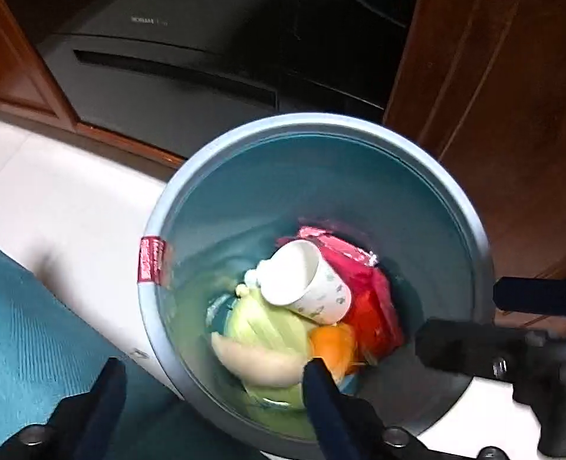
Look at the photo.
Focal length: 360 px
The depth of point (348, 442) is 0.08 m.
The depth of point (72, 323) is 0.19 m.
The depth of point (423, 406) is 0.19 m.
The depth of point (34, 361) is 0.13 m.
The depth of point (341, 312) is 0.37 m.
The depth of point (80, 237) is 0.69 m.
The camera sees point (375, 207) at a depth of 0.33 m.
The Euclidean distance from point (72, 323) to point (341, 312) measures 0.27 m.
